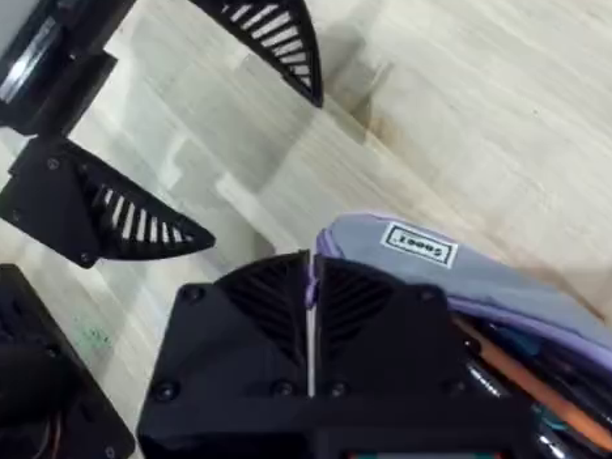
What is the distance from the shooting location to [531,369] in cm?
25.5

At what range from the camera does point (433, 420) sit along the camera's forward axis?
99 mm

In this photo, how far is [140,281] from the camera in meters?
0.38

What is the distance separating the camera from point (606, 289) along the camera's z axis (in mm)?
276

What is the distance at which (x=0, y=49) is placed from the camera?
188mm

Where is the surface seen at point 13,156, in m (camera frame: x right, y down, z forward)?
(-0.269, -0.068, 0.439)

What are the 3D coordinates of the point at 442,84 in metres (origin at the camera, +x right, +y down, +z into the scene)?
(0.091, -0.097, 0.318)

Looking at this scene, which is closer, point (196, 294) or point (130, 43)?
point (196, 294)

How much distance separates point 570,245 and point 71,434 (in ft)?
1.25

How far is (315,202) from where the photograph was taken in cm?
33.9

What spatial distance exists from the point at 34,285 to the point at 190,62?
0.23m

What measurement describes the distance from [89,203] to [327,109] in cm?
17.9

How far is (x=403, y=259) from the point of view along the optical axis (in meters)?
0.24

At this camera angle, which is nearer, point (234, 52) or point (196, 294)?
point (196, 294)

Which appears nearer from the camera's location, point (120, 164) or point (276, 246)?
point (276, 246)

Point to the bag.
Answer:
[510,287]

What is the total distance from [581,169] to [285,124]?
7.74 inches

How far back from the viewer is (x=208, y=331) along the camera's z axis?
0.424 feet
